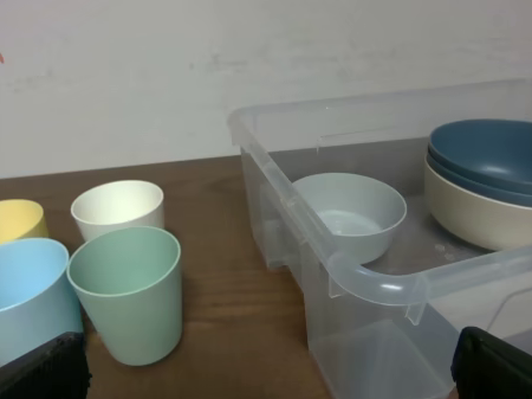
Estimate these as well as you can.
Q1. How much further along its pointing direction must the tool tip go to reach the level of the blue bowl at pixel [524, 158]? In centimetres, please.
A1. about 33.6 centimetres

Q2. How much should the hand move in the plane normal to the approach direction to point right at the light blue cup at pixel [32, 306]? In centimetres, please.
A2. left by 14.4 centimetres / down by 8.5 centimetres

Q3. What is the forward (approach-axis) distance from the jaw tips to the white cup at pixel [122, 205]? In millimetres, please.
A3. about 260 millimetres

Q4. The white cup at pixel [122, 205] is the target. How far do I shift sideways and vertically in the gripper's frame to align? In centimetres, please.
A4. left by 13.3 centimetres / down by 8.1 centimetres

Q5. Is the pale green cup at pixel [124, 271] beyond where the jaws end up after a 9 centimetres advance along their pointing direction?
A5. yes

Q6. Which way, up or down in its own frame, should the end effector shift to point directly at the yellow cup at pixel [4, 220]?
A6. down

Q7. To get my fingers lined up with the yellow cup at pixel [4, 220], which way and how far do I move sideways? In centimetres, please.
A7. left by 22.8 centimetres

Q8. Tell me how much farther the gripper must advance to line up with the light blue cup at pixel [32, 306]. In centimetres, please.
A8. about 11.8 centimetres

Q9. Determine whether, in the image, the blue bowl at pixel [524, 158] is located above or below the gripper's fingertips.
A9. above

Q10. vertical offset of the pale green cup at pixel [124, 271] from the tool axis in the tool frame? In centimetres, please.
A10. down by 10.6 centimetres

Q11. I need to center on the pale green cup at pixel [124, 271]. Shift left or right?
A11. left

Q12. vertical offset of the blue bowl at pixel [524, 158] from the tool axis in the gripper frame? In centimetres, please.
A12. down by 5.8 centimetres

